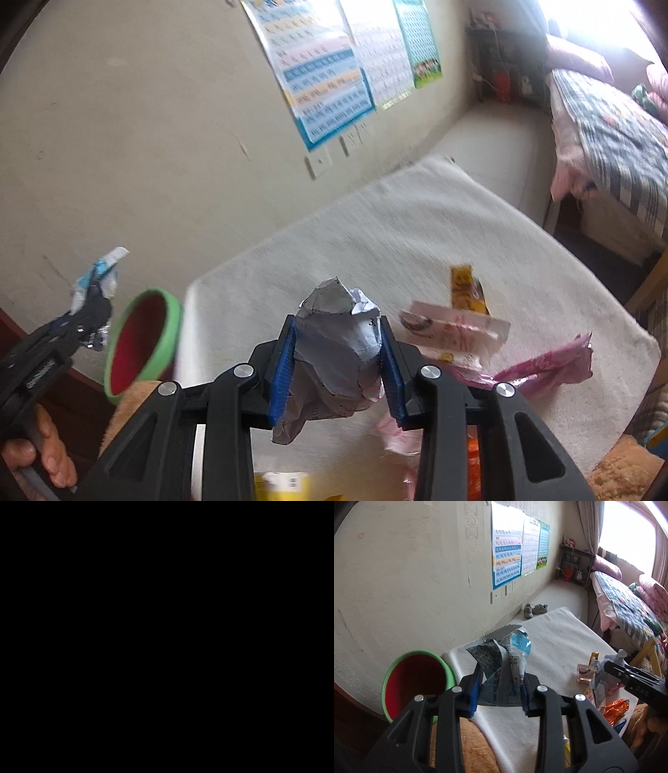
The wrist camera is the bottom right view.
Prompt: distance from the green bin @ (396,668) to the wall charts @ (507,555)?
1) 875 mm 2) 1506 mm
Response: 1

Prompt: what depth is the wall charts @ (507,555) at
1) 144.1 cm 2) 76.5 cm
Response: 2

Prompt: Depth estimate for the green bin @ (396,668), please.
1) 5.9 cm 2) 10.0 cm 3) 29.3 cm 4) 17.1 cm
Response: 3

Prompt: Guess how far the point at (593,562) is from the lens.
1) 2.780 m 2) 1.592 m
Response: 2

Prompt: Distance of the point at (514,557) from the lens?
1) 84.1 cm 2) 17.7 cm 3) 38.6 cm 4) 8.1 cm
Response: 1

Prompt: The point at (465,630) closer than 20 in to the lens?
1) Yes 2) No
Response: 2

